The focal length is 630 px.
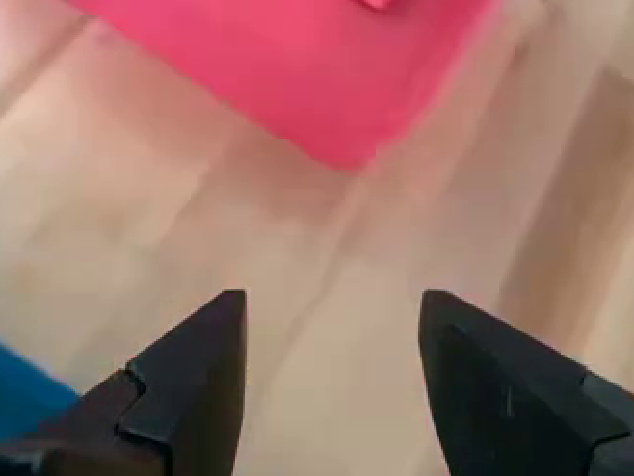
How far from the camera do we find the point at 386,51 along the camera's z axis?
0.31m

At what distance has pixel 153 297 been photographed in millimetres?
248

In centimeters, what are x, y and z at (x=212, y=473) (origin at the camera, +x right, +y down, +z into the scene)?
(-1.3, 2.8, 7.6)

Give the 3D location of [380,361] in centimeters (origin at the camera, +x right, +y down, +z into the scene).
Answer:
(2.5, 5.0, 25.7)

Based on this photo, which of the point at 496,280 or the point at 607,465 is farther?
the point at 496,280

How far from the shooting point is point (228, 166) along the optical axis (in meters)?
0.27

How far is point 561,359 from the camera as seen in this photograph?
0.08 meters

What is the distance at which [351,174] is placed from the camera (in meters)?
0.28

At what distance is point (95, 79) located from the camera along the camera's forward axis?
0.27 meters

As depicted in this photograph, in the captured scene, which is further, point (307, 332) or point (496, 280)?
point (496, 280)

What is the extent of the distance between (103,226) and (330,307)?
3.92 inches

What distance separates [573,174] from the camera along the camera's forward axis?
0.30 meters

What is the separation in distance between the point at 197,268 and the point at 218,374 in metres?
0.18

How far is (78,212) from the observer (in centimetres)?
25.3

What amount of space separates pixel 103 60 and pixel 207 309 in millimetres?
218

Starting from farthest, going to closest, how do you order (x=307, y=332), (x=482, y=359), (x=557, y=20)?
(x=557, y=20), (x=307, y=332), (x=482, y=359)

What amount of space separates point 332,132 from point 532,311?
0.384 feet

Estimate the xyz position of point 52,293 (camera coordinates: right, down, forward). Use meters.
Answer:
(-0.104, 0.022, 0.241)

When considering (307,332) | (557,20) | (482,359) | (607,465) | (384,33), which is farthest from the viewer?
(557,20)

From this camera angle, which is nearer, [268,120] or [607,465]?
[607,465]

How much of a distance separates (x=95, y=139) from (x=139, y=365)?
0.693 ft

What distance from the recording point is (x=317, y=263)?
0.872ft

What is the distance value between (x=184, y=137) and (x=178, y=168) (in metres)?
0.01
